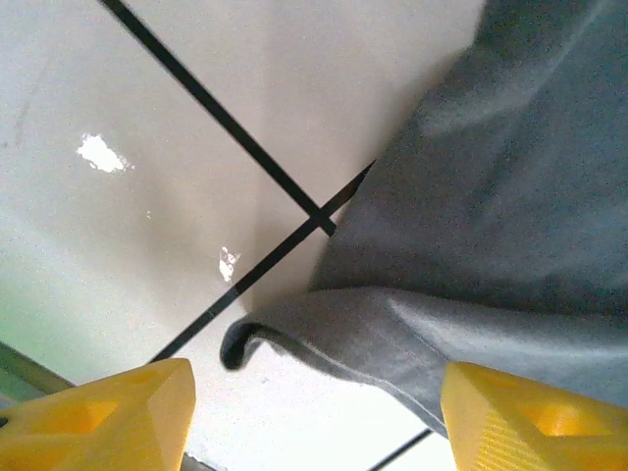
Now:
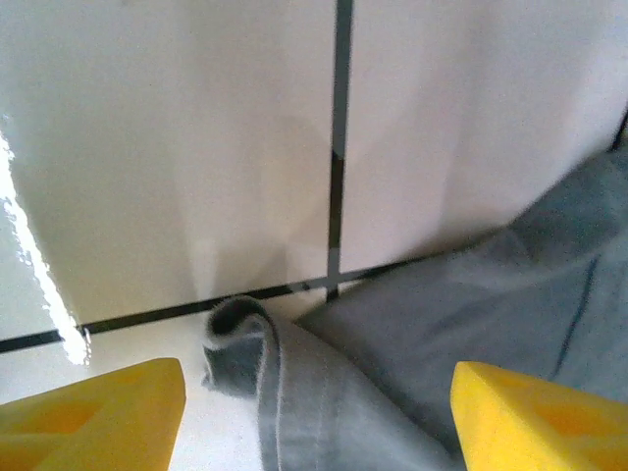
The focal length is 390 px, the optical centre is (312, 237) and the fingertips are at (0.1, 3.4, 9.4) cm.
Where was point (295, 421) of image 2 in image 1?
[378, 363]
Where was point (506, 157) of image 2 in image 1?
out of view
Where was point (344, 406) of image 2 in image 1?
[414, 330]
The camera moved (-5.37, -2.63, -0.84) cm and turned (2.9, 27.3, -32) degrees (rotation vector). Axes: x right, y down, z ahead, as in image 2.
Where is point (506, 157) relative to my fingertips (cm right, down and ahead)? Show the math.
Match in image 1: out of view, so can't triangulate
Depth: about 11.4 cm
Right of the camera = (x - centre x) * depth / focal length = (506 - 312) * 11.4 / 390 = 5.7 cm
Down from the camera = (y - centre y) * depth / focal length = (157 - 237) * 11.4 / 390 = -2.3 cm
Offset = (right, down, depth) - fingertips = (5.7, -2.3, 11.4) - (0.1, 3.4, 9.4) = (5.6, -5.7, 2.0) cm
Is that point where the fingertips would close? no
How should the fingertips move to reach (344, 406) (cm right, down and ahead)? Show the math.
Match in image 1: (414, 330)
Lens distortion: small
With the camera's turn undone = (414, 330) rotated by (-2.9, -27.3, 32) degrees = (160, 342)
Shift in x = 160 - 344 = -184 px
Pixels from centre = 160 - 312 = -152 px
Depth = (focal length * move right - pixels from centre * move ahead) / shift = (390 * (-5.37) - (-152) * (-0.84)) / (-184) = (-2094.3 - 127.68) / (-184) = -2221.98 / (-184) = 12.1 cm
Right of the camera = (x - centre x) * depth / focal length = (344 - 312) * 12.1 / 390 = 1.0 cm
Down from the camera = (y - centre y) * depth / focal length = (406 - 237) * 12.1 / 390 = 5.2 cm
Offset = (right, down, depth) - fingertips = (1.0, 5.2, 12.1) - (0.1, 3.4, 9.4) = (0.9, 1.8, 2.7) cm
Is that point where the fingertips would close? no
